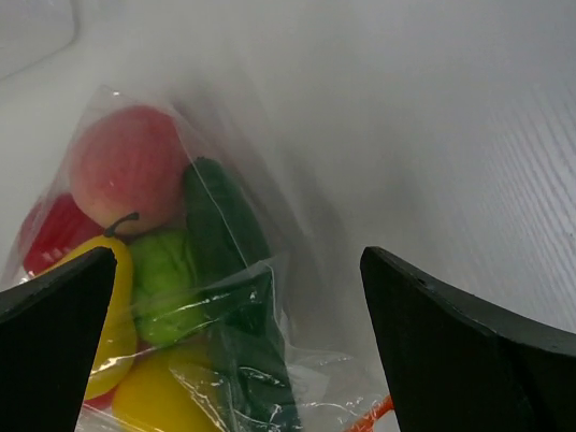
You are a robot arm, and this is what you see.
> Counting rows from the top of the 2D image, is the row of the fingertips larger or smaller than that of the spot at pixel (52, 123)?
Larger.
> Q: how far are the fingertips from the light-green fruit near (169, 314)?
Around 9.8 centimetres.
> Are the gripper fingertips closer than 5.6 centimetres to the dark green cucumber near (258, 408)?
No.
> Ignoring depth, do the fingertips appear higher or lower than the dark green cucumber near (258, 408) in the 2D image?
Higher.
